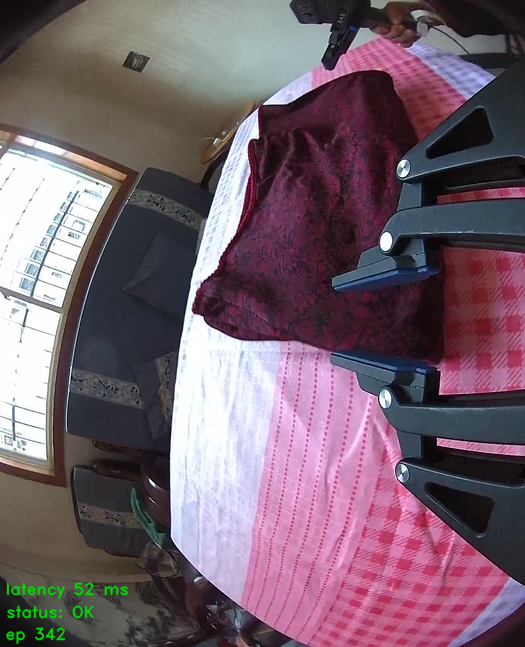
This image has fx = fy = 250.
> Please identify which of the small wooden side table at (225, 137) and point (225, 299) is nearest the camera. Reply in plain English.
It looks like point (225, 299) is nearer.
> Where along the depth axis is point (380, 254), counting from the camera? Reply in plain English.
8.3 cm, roughly.
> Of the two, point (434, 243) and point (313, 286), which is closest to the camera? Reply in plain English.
The nearer one is point (434, 243).
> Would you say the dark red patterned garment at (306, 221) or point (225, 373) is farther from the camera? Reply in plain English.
That's point (225, 373).
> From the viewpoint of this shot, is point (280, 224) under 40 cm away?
Yes.
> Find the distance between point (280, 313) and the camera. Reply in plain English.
Close to 20.5 cm.
